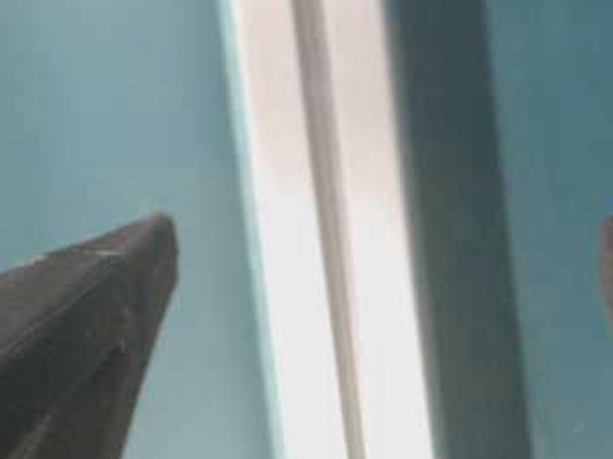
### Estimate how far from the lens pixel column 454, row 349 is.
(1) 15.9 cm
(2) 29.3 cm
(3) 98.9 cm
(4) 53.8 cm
(2)

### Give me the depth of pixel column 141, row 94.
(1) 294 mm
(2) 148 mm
(1)

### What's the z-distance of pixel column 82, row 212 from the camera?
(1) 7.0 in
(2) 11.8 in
(2)

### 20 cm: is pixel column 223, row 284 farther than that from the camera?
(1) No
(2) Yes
(2)

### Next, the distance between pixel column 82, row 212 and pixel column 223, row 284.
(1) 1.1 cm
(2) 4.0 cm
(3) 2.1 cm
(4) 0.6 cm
(2)

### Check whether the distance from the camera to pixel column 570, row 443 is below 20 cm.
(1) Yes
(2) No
(2)

